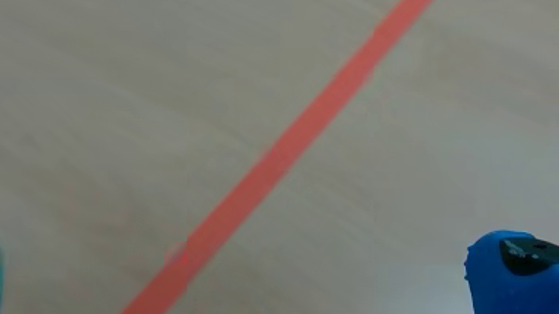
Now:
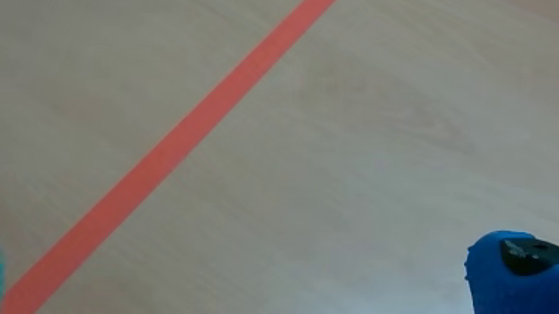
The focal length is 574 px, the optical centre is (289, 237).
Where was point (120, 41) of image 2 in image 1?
[238, 42]
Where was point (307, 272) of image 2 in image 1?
[427, 261]
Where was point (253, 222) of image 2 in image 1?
[371, 213]
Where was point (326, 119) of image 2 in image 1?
[443, 105]
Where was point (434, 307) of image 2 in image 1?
out of view
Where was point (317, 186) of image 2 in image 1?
[435, 174]
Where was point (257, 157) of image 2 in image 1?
[374, 147]
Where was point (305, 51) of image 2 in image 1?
[420, 37]
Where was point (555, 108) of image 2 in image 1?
out of view
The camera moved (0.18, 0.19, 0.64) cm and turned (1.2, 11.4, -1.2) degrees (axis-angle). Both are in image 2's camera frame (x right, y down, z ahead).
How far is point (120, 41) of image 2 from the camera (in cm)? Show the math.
Match in image 1: (238, 42)
Lens distortion: small
Corrected for the turn = (238, 42) rotated by (-1.2, -11.4, 1.2) degrees = (124, 46)
Shift in y = 46 - 41 = 5 px, too small to triangulate
Estimated depth ≈ 41.0 cm
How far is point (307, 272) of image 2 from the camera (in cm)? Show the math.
Match in image 1: (427, 261)
Lens distortion: small
Corrected for the turn = (427, 261) rotated by (-1.2, -11.4, 1.2) degrees = (310, 274)
Shift in x = 310 - 307 = 3 px, too small to triangulate
Estimated depth ≈ 34.0 cm
